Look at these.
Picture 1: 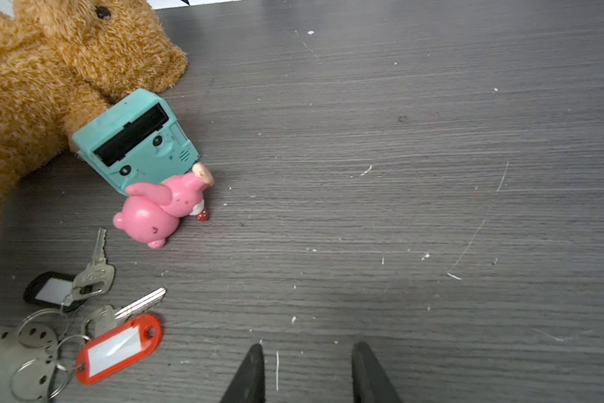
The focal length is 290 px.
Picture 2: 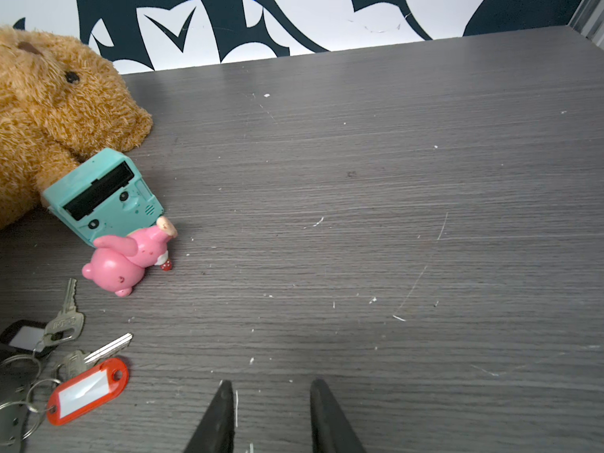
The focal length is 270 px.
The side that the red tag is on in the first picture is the left.
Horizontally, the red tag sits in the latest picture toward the left.
